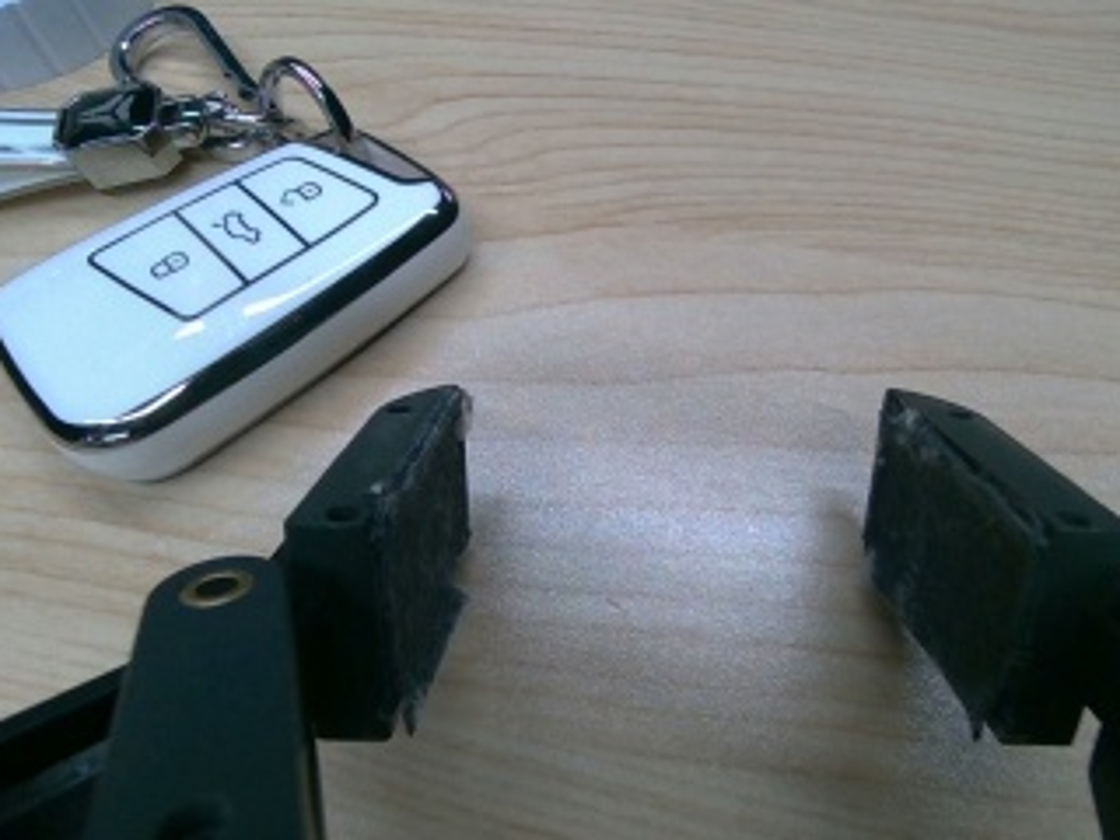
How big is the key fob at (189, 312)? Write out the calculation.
True size ~ 6.4 cm
Edge pixels: (39, 413), (412, 164)
Size in the image = sqrt((412 - 39)**2 + (413 - 164)**2) = 448 px
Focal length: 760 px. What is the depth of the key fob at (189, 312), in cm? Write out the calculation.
Depth = focal length * true size / size in the image = 760 * 6.4 / 448 = 10.9 cm
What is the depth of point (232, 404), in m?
0.109
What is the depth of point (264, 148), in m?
0.143
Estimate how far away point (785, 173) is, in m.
0.144
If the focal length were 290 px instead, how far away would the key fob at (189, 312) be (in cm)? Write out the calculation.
Depth = focal length * true size / size in the image = 290 * 6.4 / 448 = 4.1 cm
